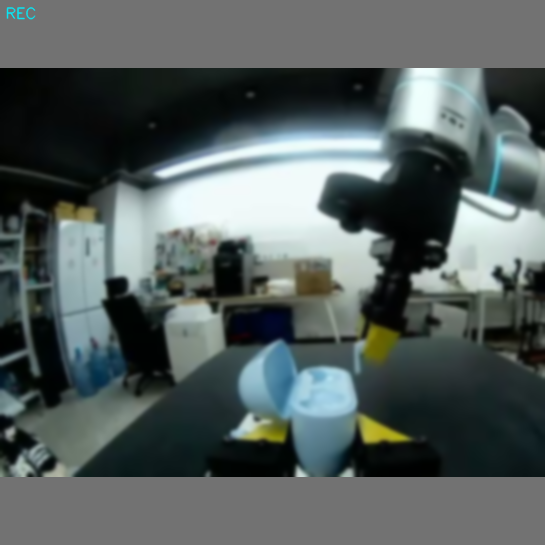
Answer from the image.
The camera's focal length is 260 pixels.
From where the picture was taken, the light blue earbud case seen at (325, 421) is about 7.1 centimetres away.
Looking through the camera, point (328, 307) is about 265.7 centimetres away.
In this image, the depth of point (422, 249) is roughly 17.2 centimetres.
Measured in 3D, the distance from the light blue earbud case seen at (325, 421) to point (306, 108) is 327.1 centimetres.
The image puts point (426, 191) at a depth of 17.4 centimetres.
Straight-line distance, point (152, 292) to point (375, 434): 361.4 centimetres.
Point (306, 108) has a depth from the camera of 263.2 centimetres.
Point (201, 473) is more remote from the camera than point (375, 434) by 12.9 centimetres.
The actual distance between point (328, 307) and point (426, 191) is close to 256.5 centimetres.
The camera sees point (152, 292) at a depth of 326.7 centimetres.
